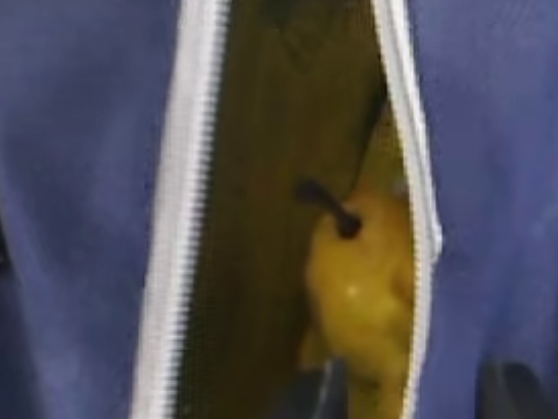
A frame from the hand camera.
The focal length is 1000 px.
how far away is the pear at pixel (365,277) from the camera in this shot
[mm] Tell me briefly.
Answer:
In camera coordinates, the pear at pixel (365,277) has a depth of 205 mm.
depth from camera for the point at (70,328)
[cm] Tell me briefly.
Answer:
From the viewpoint of this photo, the point at (70,328) is 19.4 cm away.
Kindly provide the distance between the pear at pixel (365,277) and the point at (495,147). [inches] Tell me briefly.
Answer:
The pear at pixel (365,277) and the point at (495,147) sit about 2.8 in from each other.
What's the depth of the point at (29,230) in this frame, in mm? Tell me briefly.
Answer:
The point at (29,230) has a depth from the camera of 195 mm.
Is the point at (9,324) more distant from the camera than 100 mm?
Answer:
Yes
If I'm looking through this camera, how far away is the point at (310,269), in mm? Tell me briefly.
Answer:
From where the picture was taken, the point at (310,269) is about 215 mm away.
